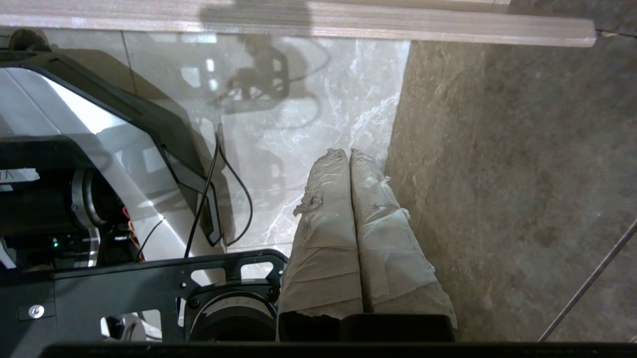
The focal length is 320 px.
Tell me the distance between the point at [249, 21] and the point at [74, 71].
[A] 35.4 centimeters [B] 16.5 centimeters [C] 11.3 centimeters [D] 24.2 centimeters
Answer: [A] 35.4 centimeters
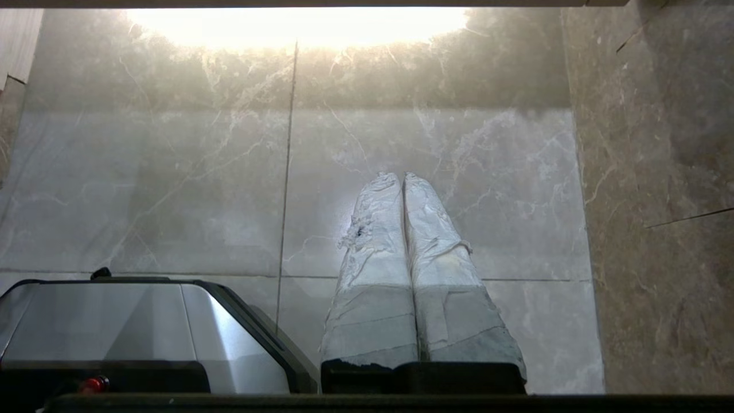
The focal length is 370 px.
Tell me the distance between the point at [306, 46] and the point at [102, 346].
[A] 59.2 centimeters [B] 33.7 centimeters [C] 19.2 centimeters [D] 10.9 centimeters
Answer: [A] 59.2 centimeters
